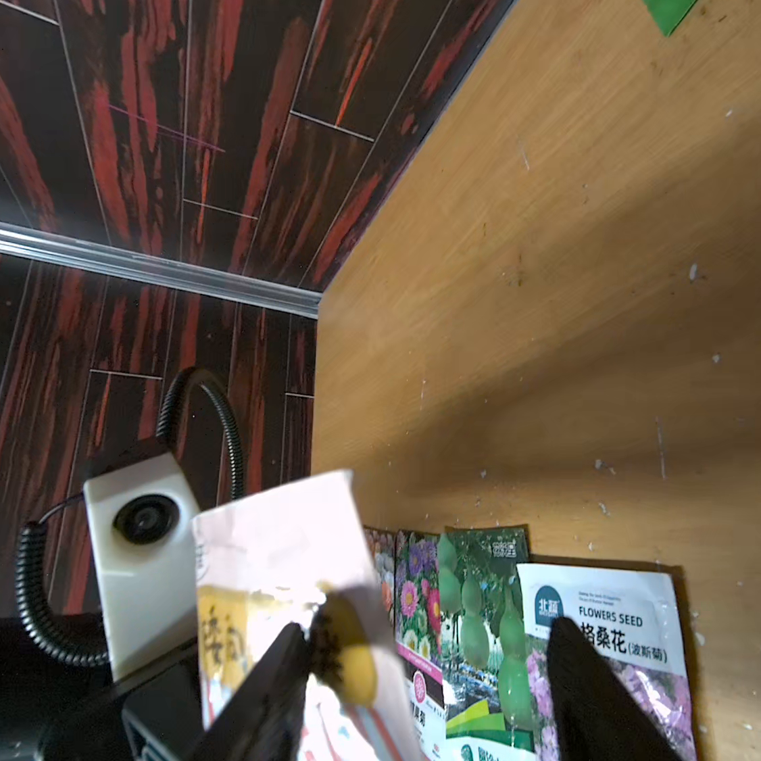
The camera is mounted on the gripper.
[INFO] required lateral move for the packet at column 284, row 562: left
